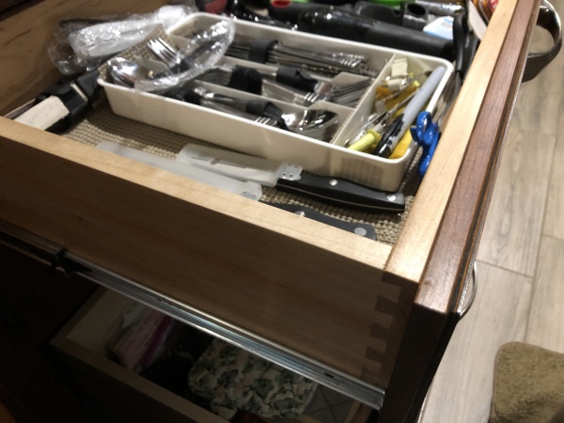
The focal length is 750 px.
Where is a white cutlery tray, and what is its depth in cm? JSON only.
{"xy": [279, 137], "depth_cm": 82.1}
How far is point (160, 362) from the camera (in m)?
1.170
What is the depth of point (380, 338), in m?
0.672
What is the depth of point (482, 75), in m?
0.763
